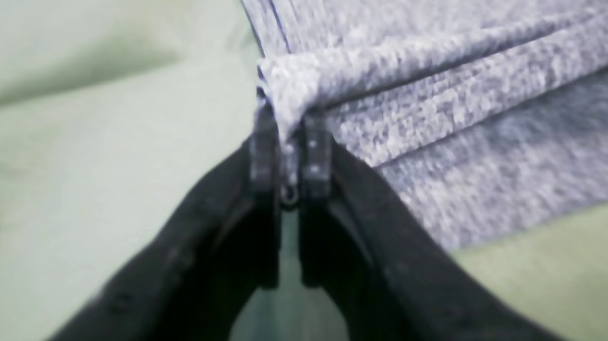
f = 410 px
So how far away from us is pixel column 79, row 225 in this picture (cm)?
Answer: 13.9 centimetres
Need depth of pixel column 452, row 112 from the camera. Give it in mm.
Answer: 133 millimetres
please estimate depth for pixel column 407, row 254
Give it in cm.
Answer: 6.9 centimetres
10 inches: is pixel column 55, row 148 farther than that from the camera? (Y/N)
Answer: N
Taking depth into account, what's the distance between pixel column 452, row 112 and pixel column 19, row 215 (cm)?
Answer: 15.0 centimetres
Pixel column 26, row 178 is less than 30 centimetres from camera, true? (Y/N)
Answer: Y
